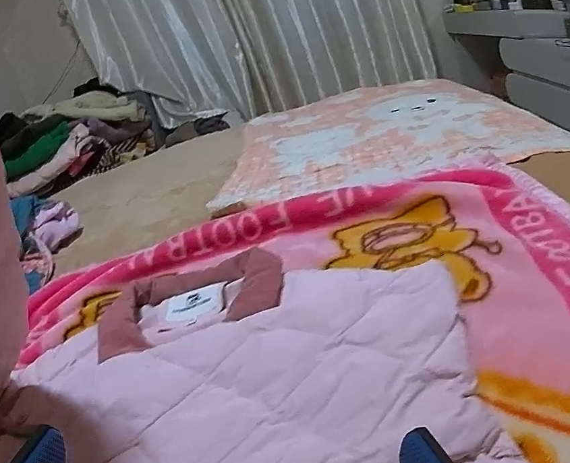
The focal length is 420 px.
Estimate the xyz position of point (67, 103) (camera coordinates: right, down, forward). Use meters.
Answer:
(-1.231, -0.817, 2.130)

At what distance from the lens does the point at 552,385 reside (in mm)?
257

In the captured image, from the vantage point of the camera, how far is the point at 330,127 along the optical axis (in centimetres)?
115.3

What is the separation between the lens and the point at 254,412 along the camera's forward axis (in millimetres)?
268

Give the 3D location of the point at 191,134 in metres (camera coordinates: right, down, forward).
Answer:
(-0.530, -0.587, 2.365)

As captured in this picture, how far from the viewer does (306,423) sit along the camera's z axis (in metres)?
0.248

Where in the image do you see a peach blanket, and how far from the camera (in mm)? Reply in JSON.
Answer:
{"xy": [405, 137], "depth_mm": 881}

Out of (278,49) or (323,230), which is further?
(278,49)

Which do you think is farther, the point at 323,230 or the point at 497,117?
the point at 497,117

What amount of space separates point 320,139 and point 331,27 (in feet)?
5.609

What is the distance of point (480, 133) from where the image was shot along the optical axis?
30.88 inches

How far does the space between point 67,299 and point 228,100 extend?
219.2 cm

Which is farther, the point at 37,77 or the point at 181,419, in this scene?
the point at 37,77

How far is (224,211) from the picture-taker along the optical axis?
769 mm

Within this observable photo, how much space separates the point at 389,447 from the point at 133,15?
2788 mm

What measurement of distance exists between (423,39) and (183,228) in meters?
2.288

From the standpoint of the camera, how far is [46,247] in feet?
2.960

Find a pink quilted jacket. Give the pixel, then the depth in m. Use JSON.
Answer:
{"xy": [291, 414], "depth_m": 0.259}

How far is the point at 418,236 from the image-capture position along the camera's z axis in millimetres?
496
